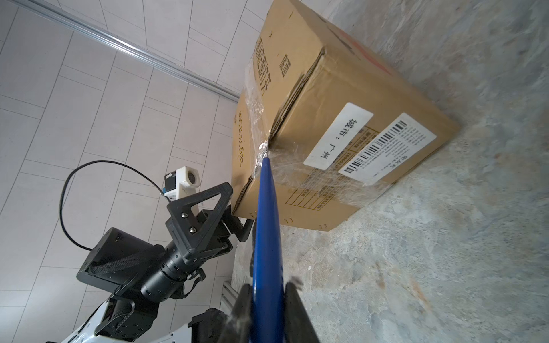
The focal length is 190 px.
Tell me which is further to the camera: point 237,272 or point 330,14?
point 237,272

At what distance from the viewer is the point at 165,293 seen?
0.939 feet

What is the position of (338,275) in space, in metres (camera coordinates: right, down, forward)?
(0.117, 0.134, 0.304)

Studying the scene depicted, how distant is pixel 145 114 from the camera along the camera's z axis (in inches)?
28.77

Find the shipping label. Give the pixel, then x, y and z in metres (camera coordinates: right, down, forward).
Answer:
(386, 148), at (0.128, -0.035, 0.201)

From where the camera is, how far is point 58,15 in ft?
2.059

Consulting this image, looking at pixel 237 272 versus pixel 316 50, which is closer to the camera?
pixel 316 50

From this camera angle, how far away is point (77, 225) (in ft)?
1.983

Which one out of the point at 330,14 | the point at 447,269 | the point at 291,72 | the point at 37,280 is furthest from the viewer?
the point at 37,280

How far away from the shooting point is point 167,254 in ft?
0.908

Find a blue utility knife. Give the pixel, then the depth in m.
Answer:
[267,222], 0.102 m

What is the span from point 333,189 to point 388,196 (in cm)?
8.2

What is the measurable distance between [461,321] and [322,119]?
21.5cm

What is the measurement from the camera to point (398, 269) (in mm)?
232

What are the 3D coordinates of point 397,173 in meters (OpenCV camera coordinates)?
(0.164, -0.013, 0.237)

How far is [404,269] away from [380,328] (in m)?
0.075

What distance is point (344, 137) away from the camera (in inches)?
7.19

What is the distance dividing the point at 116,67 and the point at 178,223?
79.1 cm

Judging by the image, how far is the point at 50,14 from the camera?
622mm
